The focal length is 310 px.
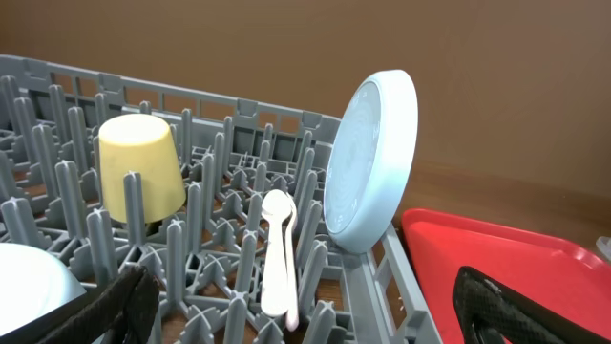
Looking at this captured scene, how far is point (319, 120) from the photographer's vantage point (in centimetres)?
45.9

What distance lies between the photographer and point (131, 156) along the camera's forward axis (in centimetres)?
25.4

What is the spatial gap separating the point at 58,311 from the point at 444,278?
37.2 centimetres

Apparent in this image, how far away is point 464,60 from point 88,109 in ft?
1.988

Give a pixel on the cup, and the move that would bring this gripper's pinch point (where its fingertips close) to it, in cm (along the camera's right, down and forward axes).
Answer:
(141,171), offset (-14.0, -3.5, 16.8)

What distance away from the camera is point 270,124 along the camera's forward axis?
42.1 centimetres

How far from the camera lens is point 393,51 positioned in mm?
543

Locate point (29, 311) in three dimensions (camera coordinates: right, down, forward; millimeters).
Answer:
(-123, 61, 136)

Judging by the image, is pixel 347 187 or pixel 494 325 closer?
pixel 494 325

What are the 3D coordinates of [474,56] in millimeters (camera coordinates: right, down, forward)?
(297, -205, 543)

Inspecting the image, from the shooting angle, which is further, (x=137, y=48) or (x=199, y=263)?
(x=137, y=48)

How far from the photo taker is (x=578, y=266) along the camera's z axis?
1.428ft

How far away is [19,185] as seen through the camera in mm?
328

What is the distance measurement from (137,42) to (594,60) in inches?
31.64

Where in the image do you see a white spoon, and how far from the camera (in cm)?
(278, 250), 29.2 cm

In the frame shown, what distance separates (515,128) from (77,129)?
720mm

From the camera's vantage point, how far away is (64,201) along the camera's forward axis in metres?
0.256

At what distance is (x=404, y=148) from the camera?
216mm

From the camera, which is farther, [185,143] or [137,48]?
[137,48]
